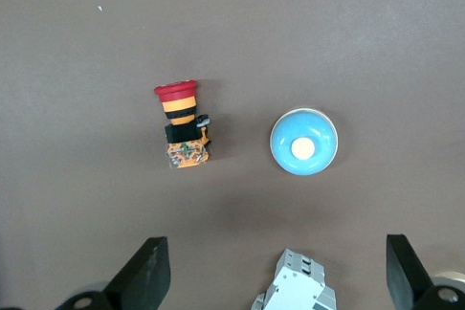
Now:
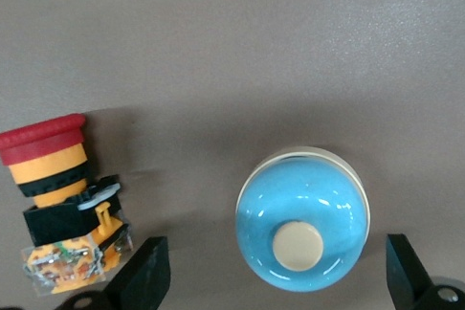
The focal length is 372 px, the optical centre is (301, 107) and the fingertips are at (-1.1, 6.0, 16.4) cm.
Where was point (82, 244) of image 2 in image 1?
[196, 144]
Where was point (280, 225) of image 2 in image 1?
[295, 139]
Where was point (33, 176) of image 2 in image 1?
[172, 109]
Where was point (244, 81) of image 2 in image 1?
[279, 71]
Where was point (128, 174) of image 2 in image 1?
[214, 114]
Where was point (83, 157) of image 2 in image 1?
[194, 103]
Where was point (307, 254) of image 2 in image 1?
[306, 152]
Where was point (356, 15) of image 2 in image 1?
[339, 42]
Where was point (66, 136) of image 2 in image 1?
[189, 91]
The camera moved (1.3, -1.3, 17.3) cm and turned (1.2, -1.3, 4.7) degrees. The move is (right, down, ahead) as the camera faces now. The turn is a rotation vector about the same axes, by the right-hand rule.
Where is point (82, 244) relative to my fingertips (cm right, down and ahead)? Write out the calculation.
In image 1: (196, 144)
Lens distortion: small
Corrected for the turn = (196, 144) rotated by (-1.2, 1.3, -4.7) degrees = (208, 160)
Disparity in x = 208 - 82 = 126 px
Pixels from centre = 208 - 301 = -93 px
Depth = (focal length * move right - pixels from centre * move ahead) / disparity = (372 * 1.3 - (-93) * 17.3) / 126 = (483.6 - (-1608.9)) / 126 = 2092.5 / 126 = 16.6 cm
Right of the camera ~ -9.9 cm
Down from the camera ~ 6.2 cm
From the fingertips = (right, down, depth) - fingertips = (-9.9, 6.2, 16.6) - (-1.1, 6.0, 16.4) = (-8.8, 0.2, 0.2) cm
Between the fingers? no
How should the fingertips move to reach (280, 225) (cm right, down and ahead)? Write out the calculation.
In image 1: (295, 139)
Lens distortion: small
Corrected for the turn = (295, 139) rotated by (-1.2, 1.3, -4.7) degrees = (306, 147)
Disparity in y = 147 - 225 = -78 px
Pixels from centre = 147 - 107 = 40 px
Depth = (focal length * move down - pixels from centre * move ahead) / disparity = (372 * (-1.3) - 40 * 17.3) / (-78) = (-483.6 - 692) / (-78) = -1175.6 / (-78) = 15.1 cm
Right of the camera = (x - centre x) * depth / focal length = (280 - 301) * 15.1 / 372 = -0.9 cm
Down from the camera = (y - centre y) * depth / focal length = (225 - 107) * 15.1 / 372 = 4.8 cm
From the fingertips = (right, down, depth) - fingertips = (-0.9, 4.8, 15.1) - (-1.1, 6.0, 16.4) = (0.2, -1.2, -1.3) cm
Between the fingers? maybe
